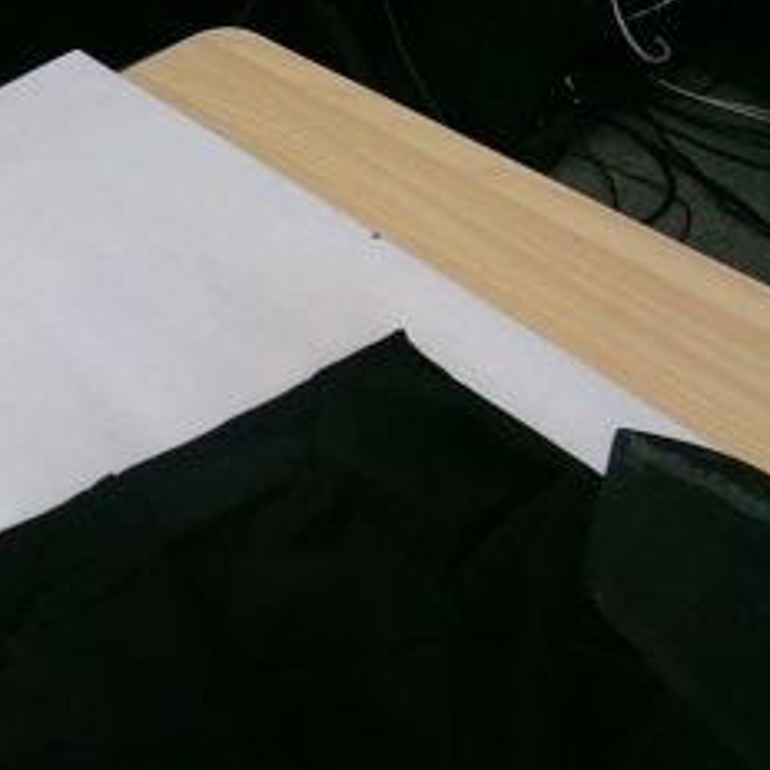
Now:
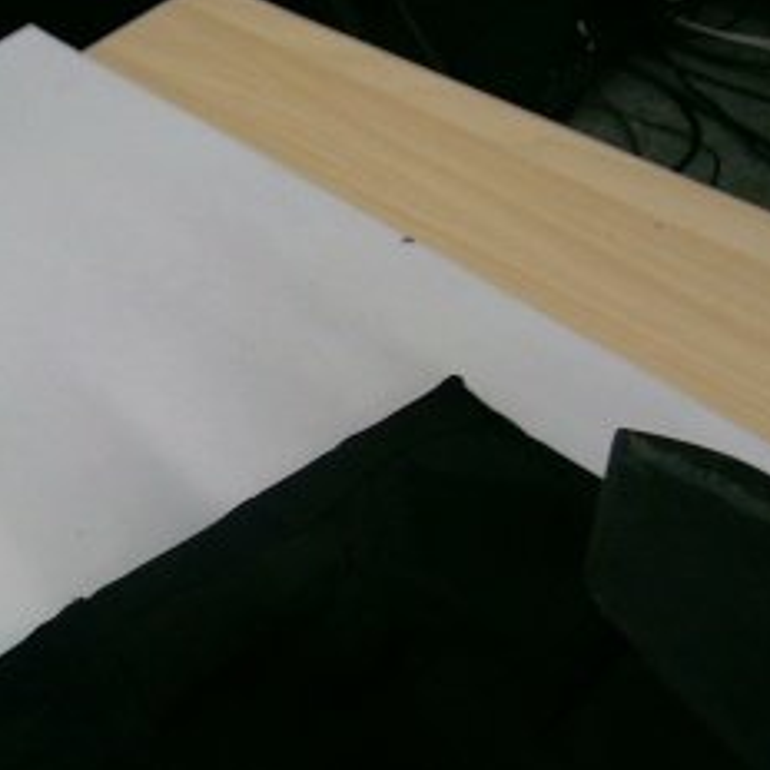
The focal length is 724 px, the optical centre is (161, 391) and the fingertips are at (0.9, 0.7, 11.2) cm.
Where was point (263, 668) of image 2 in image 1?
[245, 523]
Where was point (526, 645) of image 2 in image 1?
[437, 516]
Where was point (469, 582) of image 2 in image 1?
[399, 473]
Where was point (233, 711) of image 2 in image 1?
[222, 551]
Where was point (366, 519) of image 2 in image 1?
[326, 426]
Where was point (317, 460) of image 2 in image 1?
[294, 387]
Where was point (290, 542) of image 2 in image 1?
[269, 440]
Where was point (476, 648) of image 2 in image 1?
[401, 517]
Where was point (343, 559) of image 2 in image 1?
[308, 453]
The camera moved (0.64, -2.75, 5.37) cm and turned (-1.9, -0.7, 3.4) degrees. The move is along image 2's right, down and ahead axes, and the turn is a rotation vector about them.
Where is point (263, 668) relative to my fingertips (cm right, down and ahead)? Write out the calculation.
Same point in image 1: (245, 523)
Lens distortion: small
Without the rotation = (245, 523) rotated by (1.9, 0.7, -3.4) degrees = (260, 493)
Disparity in y = 493 - 668 = -175 px
Pixels from centre = 493 - 391 = 102 px
Depth = (focal length × move down - pixels from centre × move ahead) / disparity = (724 × (-2.75) - 102 × 5.37) / (-175) = (-1991 - 547.74) / (-175) = -2538.74 / (-175) = 14.5 cm
Right of the camera = (x - centre x) × depth / focal length = (263 - 161) × 14.5 / 724 = 2.0 cm
Down from the camera = (y - centre y) × depth / focal length = (668 - 391) × 14.5 / 724 = 5.5 cm
Offset = (right, down, depth) - fingertips = (2.0, 5.5, 14.5) - (0.9, 0.7, 11.2) = (1.1, 4.8, 3.3) cm
Between the fingers? no
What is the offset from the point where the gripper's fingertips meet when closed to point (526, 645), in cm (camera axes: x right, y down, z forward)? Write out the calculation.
Same point in image 1: (437, 516)
Lens distortion: small
Without the rotation = (437, 516) rotated by (1.9, 0.7, -3.4) degrees = (452, 475)
Disparity in y = 475 - 645 = -170 px
Pixels from centre = 475 - 391 = 84 px
Depth = (focal length × move down - pixels from centre × move ahead) / disparity = (724 × (-2.75) - 84 × 5.37) / (-170) = (-1991 - 451.08) / (-170) = -2442.08 / (-170) = 14.4 cm
Right of the camera = (x - centre x) × depth / focal length = (526 - 161) × 14.4 / 724 = 7.3 cm
Down from the camera = (y - centre y) × depth / focal length = (645 - 391) × 14.4 / 724 = 5.1 cm
Offset = (right, down, depth) - fingertips = (7.3, 5.1, 14.4) - (0.9, 0.7, 11.2) = (6.4, 4.4, 3.2) cm
Between the fingers? no
